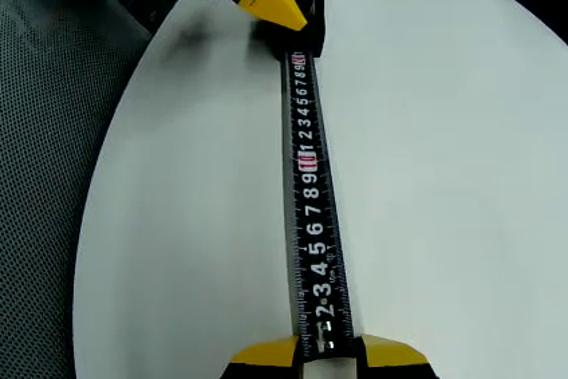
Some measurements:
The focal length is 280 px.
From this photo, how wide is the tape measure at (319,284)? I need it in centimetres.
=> It's about 2.4 centimetres across.
